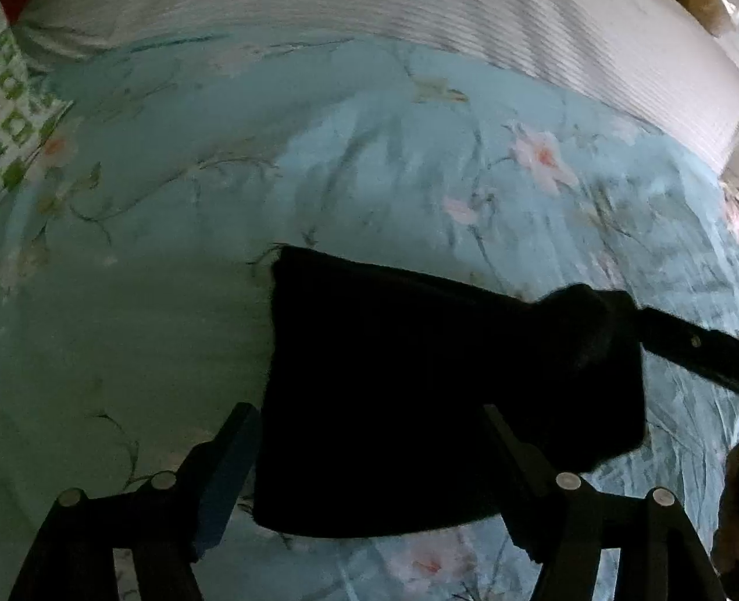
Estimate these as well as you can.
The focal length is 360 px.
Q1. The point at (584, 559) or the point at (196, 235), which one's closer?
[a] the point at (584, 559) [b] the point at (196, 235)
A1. [a] the point at (584, 559)

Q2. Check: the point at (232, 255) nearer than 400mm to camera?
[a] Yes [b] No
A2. [a] Yes

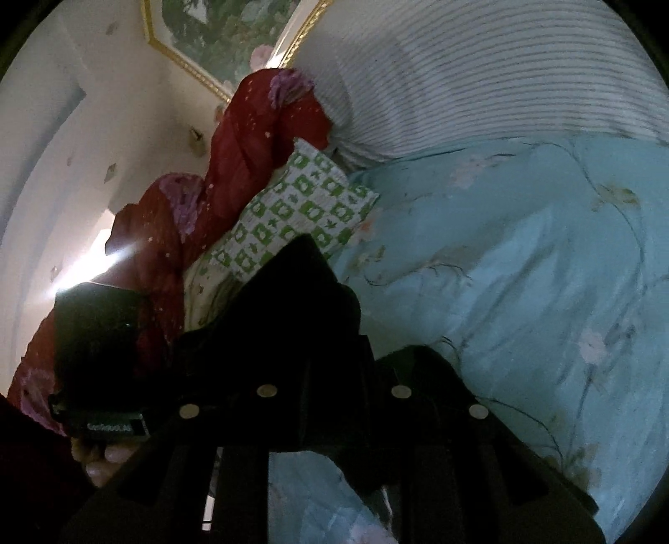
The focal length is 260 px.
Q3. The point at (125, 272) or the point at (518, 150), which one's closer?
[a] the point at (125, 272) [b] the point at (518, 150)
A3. [b] the point at (518, 150)

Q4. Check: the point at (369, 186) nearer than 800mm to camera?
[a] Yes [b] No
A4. [a] Yes

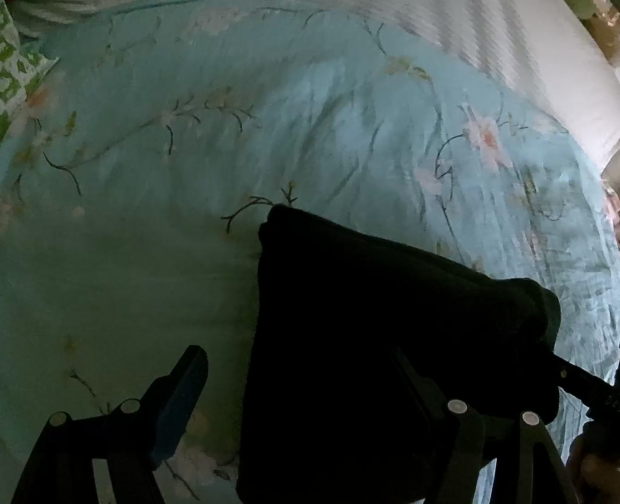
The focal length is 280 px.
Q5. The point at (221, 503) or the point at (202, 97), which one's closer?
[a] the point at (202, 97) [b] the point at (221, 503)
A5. [b] the point at (221, 503)

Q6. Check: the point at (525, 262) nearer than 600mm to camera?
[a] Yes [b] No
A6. [a] Yes

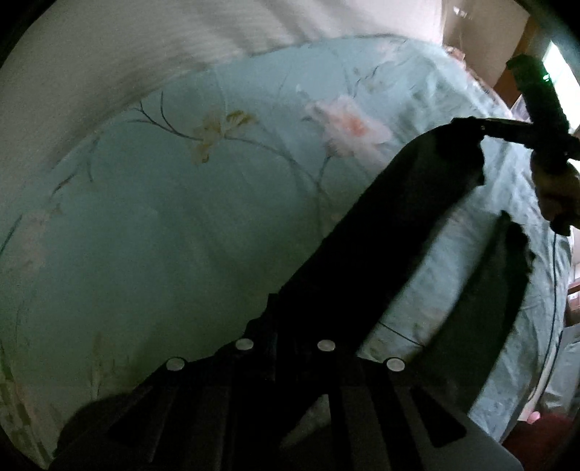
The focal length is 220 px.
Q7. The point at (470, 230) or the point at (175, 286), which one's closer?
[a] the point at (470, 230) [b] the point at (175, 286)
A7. [b] the point at (175, 286)

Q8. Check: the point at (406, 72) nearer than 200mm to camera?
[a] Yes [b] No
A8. [b] No

